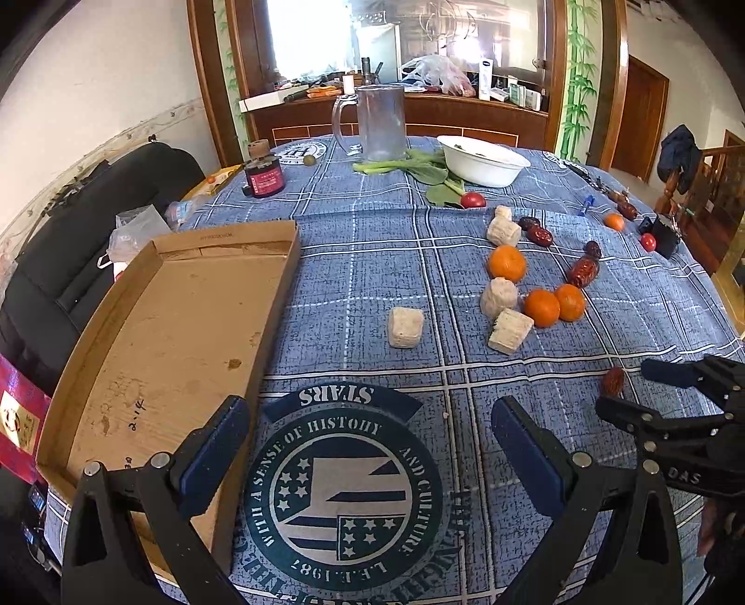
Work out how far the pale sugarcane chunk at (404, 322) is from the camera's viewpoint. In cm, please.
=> 19.1 cm
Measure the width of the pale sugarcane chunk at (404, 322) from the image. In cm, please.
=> 2.4 cm
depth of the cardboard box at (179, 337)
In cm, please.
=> 21.4 cm
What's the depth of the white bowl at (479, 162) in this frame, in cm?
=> 33.5 cm
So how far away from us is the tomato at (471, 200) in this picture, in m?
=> 0.312 m
